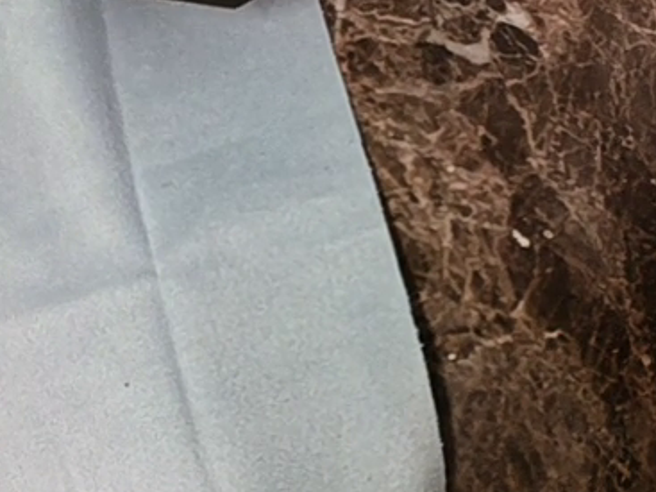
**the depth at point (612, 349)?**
approximately 97 mm

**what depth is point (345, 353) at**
approximately 99 mm

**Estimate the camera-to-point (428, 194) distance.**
approximately 102 mm

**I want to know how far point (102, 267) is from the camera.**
approximately 103 mm

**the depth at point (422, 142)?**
approximately 104 mm

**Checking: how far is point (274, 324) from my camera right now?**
approximately 100 mm

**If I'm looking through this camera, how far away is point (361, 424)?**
approximately 97 mm

